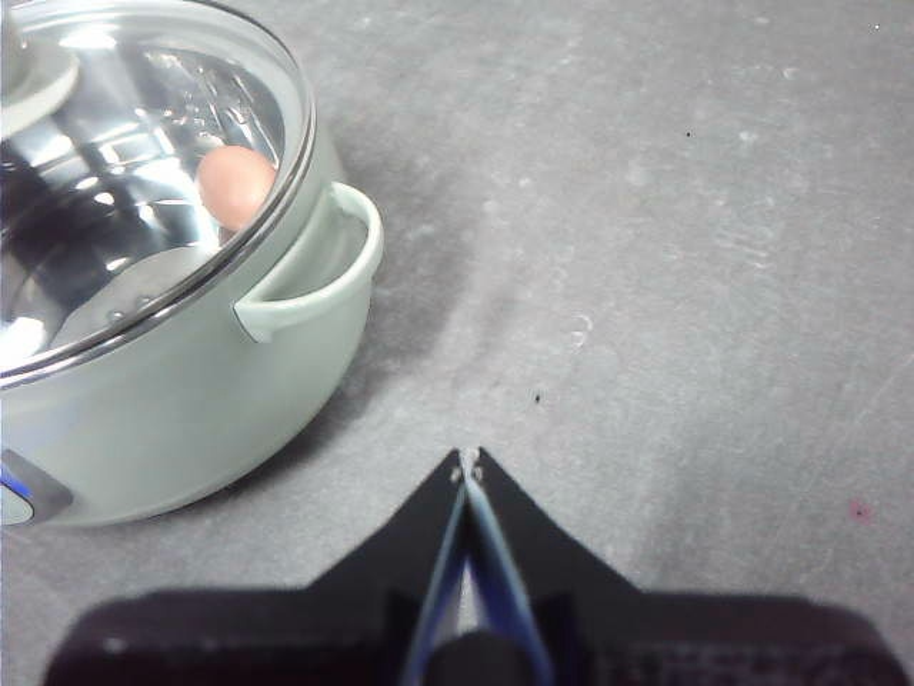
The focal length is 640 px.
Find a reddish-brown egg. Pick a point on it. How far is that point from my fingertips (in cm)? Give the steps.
Where the fingertips would meet: pixel (467, 465), depth ≈ 13.4 cm
Reddish-brown egg: pixel (234, 183), depth ≈ 34.0 cm
Forward = object depth - fingertip depth = 34.0 - 13.4 = 20.6 cm
Right of the fingertips ≈ -12.3 cm
Down from the fingertips ≈ -10.9 cm
Straight-line distance = √(forward² + right² + down²) = √(20.6² + (-12.3)² + (-10.9)²) = 26.4 cm
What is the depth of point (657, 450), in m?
0.323
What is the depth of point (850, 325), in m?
0.355
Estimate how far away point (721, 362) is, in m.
0.348
